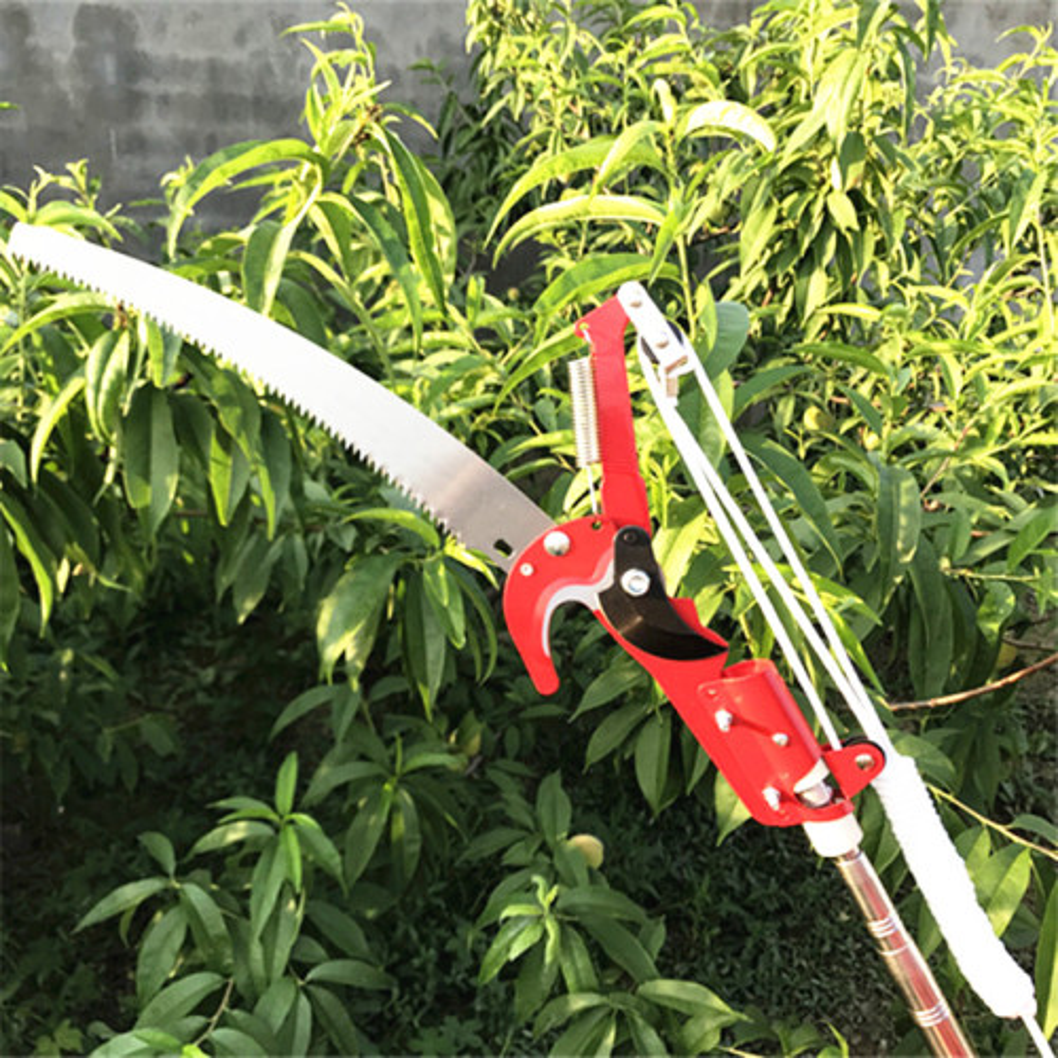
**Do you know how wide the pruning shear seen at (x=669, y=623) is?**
9.8 centimeters

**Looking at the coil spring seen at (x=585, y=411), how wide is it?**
1.2 centimeters

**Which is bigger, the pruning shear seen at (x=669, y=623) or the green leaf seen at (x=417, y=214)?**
the pruning shear

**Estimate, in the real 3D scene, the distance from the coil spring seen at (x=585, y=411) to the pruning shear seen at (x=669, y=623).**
12.9 centimeters

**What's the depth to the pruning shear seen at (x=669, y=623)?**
91.3 centimeters

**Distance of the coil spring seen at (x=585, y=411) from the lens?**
90.5 centimeters

